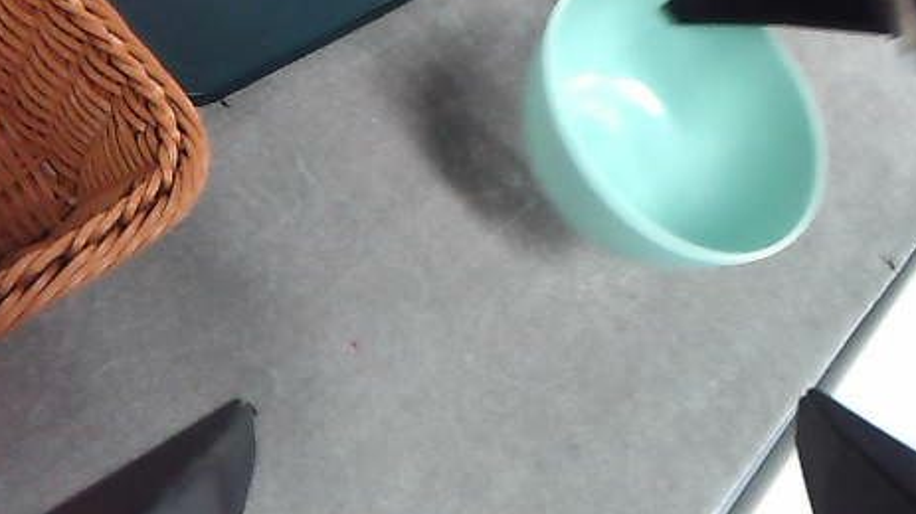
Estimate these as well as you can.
Prompt: Work out how far the wicker basket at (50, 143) is from the camera's viewpoint. In inches, please.
Response: Roughly 12.3 in.

Prompt: Does the hand's line of travel pass the green bowl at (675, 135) at a distance of 2 in or less? (Y/N)
Response: N.

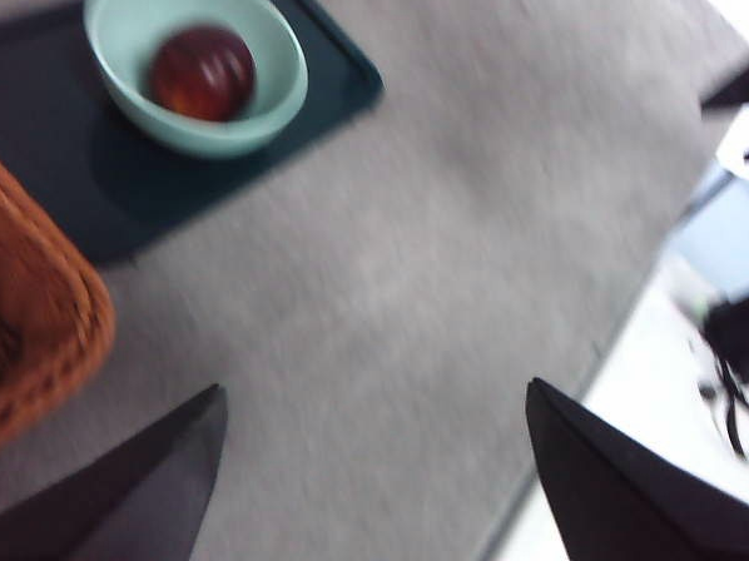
Prompt: Work out how far the teal bowl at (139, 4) is from the camera's viewpoint. In inches, please.
Response: Roughly 13.7 in.

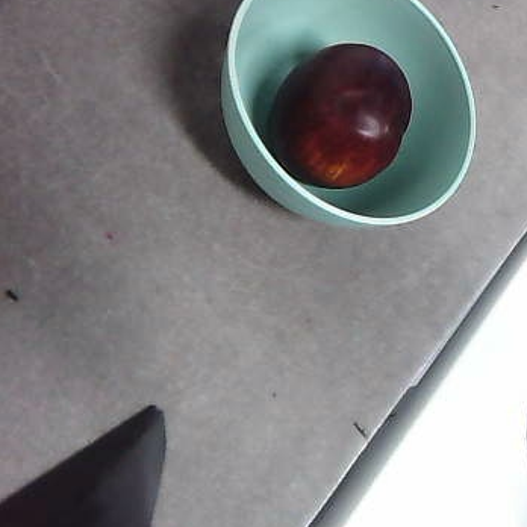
Prompt: Work out how far the teal bowl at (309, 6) is from the camera's viewpoint. In inches, please.
Response: Roughly 12.9 in.

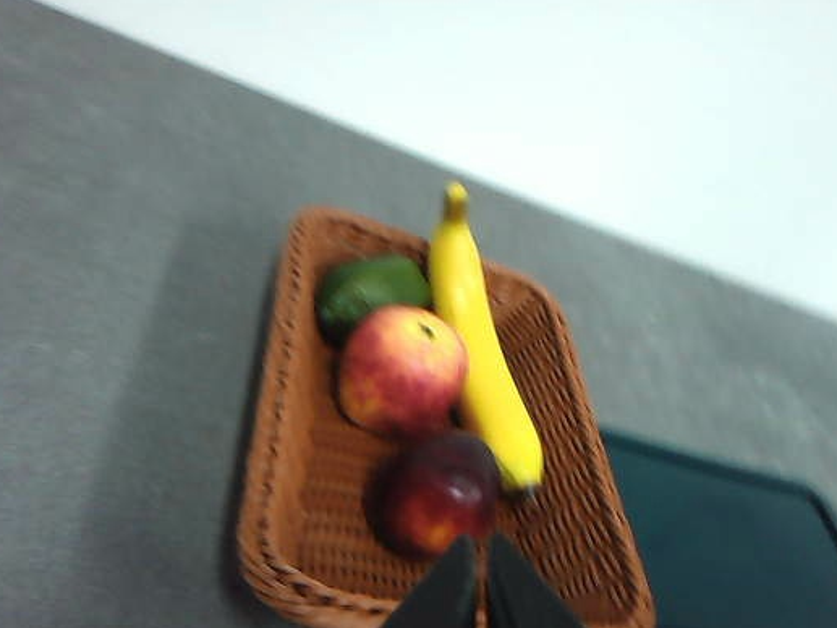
Prompt: Work out how far the green avocado is from the camera's viewpoint. In inches, please.
Response: Roughly 17.1 in.

